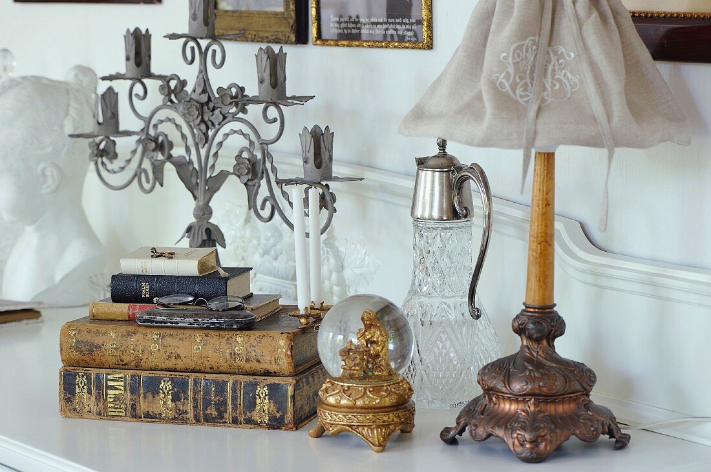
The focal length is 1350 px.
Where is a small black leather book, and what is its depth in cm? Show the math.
Pixel: (179, 285)
Edges: (111, 290), (249, 281)
Size in the image = sqrt((249 - 111)**2 + (290 - 281)**2) = 138 px
Physical size ~ 14.5 cm
Depth = focal length * physical size / size in the image = 1350 * 14.5 / 138 = 141.8 cm
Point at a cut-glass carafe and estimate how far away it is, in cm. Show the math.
Pixel: (447, 285)
Edges: (443, 140), (447, 406)
Size in the image = sqrt((447 - 443)**2 + (406 - 140)**2) = 266 px
Physical size ~ 27.7 cm
Depth = focal length * physical size / size in the image = 1350 * 27.7 / 266 = 140.6 cm
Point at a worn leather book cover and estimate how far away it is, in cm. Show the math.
Pixel: (191, 398)
Edges: (59, 393), (317, 401)
Size in the image = sqrt((317 - 59)**2 + (401 - 393)**2) = 258 px
Physical size ~ 25.9 cm
Depth = focal length * physical size / size in the image = 1350 * 25.9 / 258 = 135.5 cm
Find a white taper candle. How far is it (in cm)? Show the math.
Pixel: (300, 248)
Edges: (297, 185), (304, 313)
Size in the image = sqrt((304 - 297)**2 + (313 - 185)**2) = 128 px
Physical size ~ 13.5 cm
Depth = focal length * physical size / size in the image = 1350 * 13.5 / 128 = 142.4 cm
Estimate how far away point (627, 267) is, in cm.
136.0
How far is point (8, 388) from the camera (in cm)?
148.5
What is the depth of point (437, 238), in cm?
140.1
